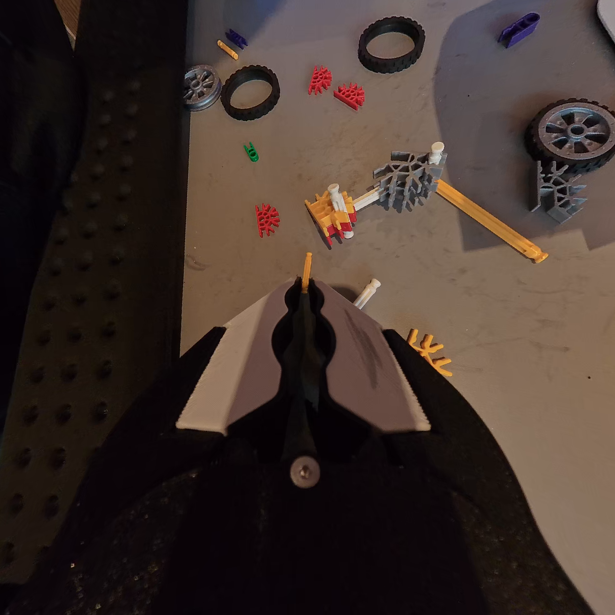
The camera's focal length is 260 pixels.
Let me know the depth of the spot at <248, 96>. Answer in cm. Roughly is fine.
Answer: 20 cm
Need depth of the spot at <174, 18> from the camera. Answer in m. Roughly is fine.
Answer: 0.21 m
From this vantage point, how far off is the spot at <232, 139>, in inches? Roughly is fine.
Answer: 8 in
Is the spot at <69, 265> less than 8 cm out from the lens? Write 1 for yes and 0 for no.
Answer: 0
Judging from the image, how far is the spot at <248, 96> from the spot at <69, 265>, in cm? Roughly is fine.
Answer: 18 cm
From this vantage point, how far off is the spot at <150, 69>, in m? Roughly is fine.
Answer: 0.19 m
